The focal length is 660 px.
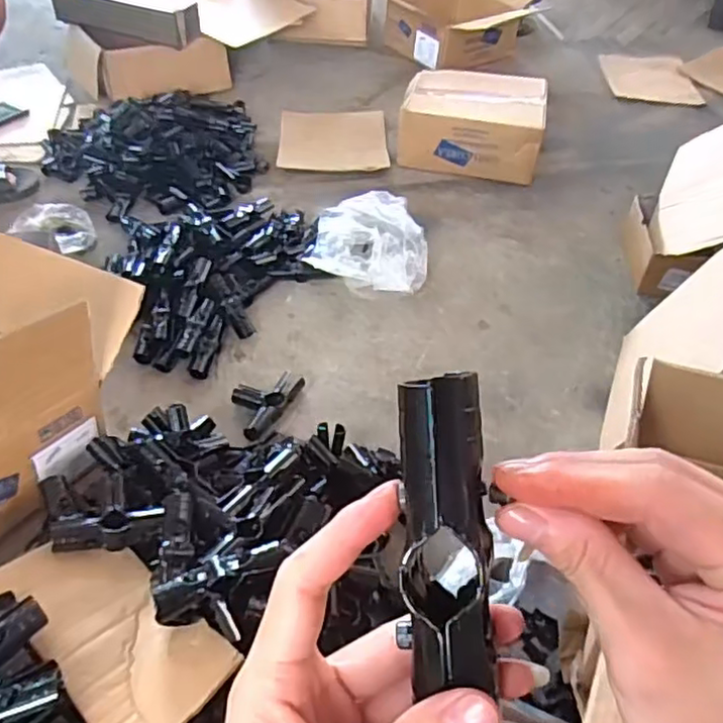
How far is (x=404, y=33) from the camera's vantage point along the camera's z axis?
2.10 metres

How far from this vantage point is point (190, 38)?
1.73 m

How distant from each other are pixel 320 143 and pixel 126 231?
0.57 meters

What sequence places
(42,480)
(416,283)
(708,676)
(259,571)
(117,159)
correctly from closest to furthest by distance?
1. (708,676)
2. (259,571)
3. (42,480)
4. (416,283)
5. (117,159)

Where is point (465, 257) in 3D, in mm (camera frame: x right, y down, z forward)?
(218, -218, 1388)

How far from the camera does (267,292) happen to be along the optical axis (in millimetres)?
1220

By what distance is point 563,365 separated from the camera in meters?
1.15

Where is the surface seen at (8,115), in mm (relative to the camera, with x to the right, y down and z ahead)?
(-900, -627, 1682)

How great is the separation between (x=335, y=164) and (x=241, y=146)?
0.23 m

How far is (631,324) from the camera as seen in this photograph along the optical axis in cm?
123.8

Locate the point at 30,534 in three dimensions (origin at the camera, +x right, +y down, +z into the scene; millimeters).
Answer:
(-419, 220, 836)

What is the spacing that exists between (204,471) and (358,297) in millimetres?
516

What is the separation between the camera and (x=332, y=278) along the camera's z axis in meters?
1.27

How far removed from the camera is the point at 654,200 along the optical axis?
4.634ft

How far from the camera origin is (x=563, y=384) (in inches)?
44.15

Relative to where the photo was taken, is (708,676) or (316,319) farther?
(316,319)

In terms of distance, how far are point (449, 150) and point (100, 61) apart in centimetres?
91.6

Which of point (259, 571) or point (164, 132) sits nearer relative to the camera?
point (259, 571)

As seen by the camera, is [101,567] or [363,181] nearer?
[101,567]

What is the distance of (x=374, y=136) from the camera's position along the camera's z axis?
1708 millimetres

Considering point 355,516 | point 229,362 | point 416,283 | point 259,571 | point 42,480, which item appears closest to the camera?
point 355,516

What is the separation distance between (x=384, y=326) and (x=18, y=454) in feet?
2.06

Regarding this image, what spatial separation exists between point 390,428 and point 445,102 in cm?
93.1
